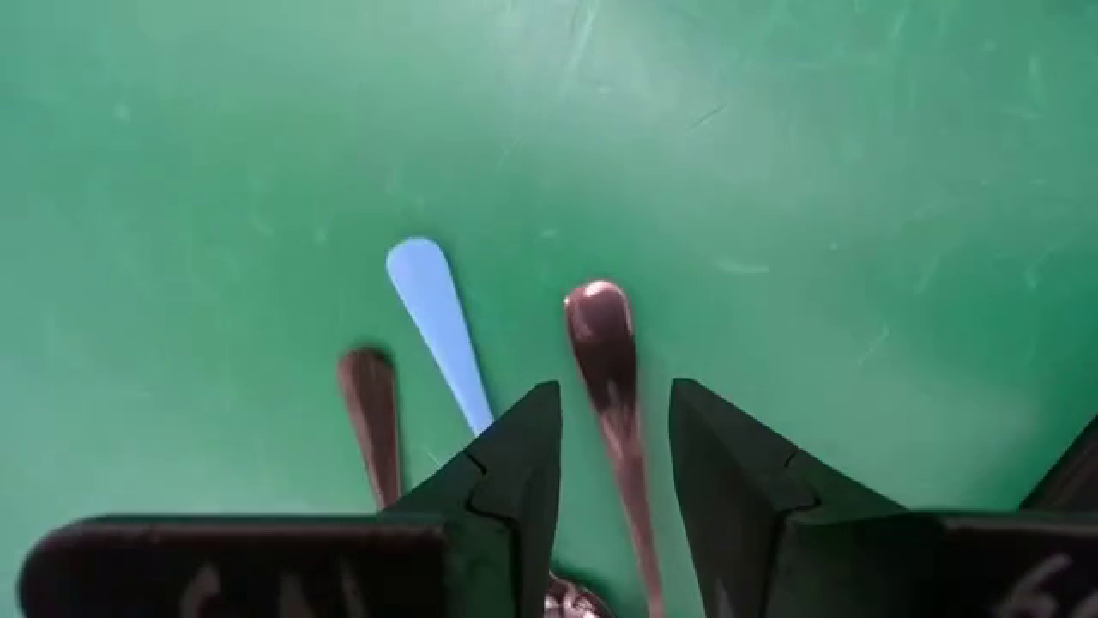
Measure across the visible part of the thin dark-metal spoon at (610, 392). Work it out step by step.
Real size ≈ 10.5 cm
Endpoints: (592, 283), (641, 579)
Apparent size = √((641 − 592)² + (579 − 283)²) = 300 px
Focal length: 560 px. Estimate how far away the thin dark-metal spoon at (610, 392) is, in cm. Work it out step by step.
Distance from the camera = focal length × real size ÷ apparent size = 560 × 10.5 ÷ 300 = 19.6 cm
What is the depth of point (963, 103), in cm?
16.9
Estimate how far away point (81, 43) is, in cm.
17.4
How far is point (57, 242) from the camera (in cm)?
18.3
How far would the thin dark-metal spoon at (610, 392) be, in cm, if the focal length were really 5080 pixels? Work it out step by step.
Distance from the camera = focal length × real size ÷ apparent size = 5080 × 10.5 ÷ 300 = 177.8 cm
